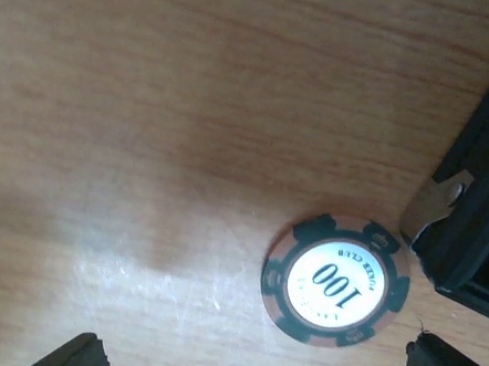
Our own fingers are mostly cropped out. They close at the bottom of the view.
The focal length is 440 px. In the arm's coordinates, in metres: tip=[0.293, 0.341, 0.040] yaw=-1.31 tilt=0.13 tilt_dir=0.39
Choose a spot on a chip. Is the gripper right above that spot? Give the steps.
Chip: pixel (335, 280)
Where the gripper would land: (258, 298)
Gap right in the picture ≈ 0.020 m
Gap up in the picture ≈ 0.006 m
Picture right, in the arm's axes = (cos(yaw), sin(yaw)) = (cos(-1.31), sin(-1.31)) = (0.258, -0.966)
Picture up, in the arm's axes = (-sin(yaw), cos(yaw)) = (0.966, 0.258)
Move = gap right * picture right + gap up * picture up = 0.020 * (0.258, -0.966) + 0.006 * (0.966, 0.258) = (0.011, -0.018) m
Goal = tip + move = (0.293, 0.341) + (0.011, -0.018) = (0.304, 0.323) m
Length of the move = sqrt(0.011^2 + (-0.018)^2) = 0.021 m
Lined up (within 0.02 m)? 0.021 >= 0.02, so no
